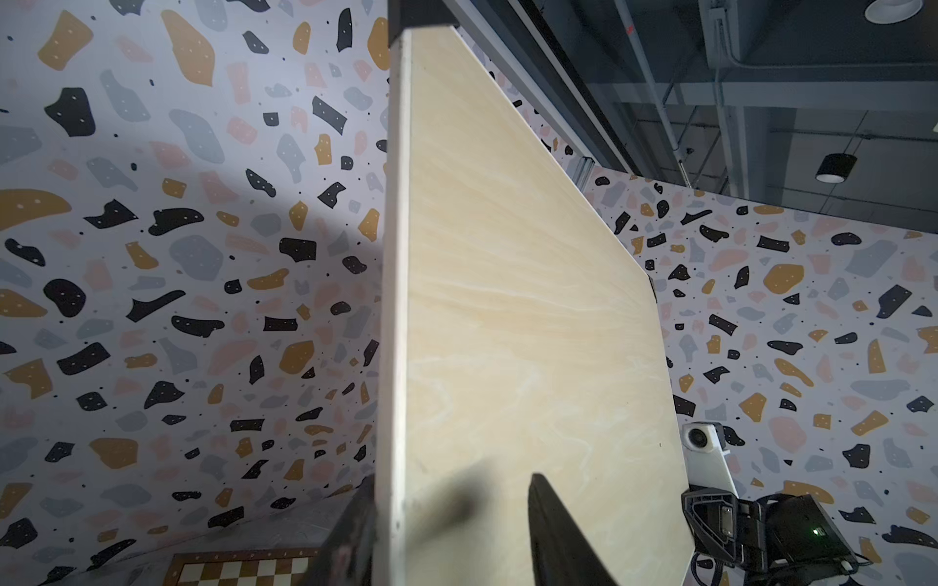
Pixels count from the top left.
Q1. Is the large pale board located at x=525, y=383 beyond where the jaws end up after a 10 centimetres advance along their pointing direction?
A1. no

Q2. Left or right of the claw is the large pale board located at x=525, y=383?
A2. right

